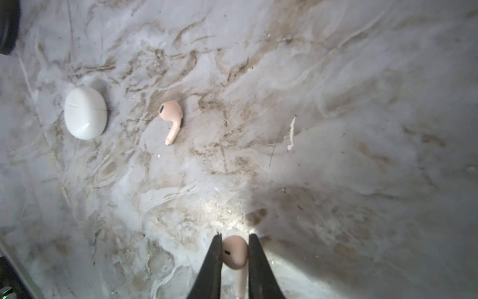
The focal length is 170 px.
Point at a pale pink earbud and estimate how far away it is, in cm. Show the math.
Position in the image: (170, 109)
Endpoints: (168, 101), (175, 137)
Apparent size = √((175 − 168)² + (137 − 101)²) = 37 px
Real size ≈ 2.7 cm
Depth = focal length × real size ÷ apparent size = 170 × 2.7 ÷ 37 = 12.4 cm
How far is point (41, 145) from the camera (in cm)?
24.2
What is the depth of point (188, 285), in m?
0.137
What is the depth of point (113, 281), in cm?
18.0
